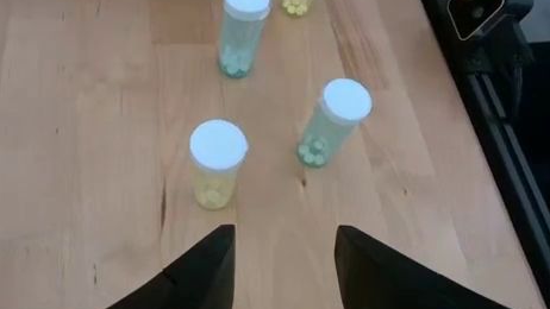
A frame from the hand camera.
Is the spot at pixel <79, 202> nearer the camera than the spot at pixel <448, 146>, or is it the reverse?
the spot at pixel <79, 202>

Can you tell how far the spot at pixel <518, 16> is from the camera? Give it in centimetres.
about 31 cm

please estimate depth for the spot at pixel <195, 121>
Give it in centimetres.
about 26 cm

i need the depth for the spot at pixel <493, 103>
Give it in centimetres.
about 32 cm

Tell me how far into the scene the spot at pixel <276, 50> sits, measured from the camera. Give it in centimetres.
about 31 cm

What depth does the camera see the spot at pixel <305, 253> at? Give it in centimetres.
about 24 cm

